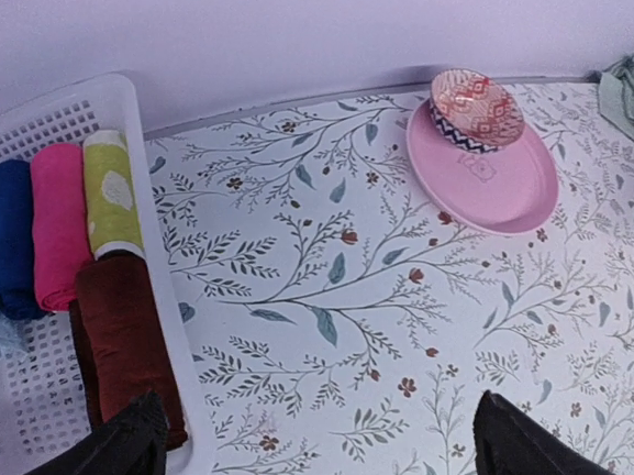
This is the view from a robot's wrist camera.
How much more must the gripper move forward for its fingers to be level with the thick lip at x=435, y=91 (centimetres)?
35.6 cm from the fingertips.

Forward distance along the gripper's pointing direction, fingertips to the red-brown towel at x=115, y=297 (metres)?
Around 0.135 m forward.

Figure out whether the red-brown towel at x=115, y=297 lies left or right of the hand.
Pretty sure it's left.

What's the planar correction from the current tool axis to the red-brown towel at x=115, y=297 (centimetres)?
The gripper should go 14.8 cm left and 6.2 cm down.

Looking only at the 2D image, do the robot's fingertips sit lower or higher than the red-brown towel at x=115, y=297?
The robot's fingertips are lower in the 2D image.

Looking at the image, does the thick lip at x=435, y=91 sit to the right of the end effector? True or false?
true

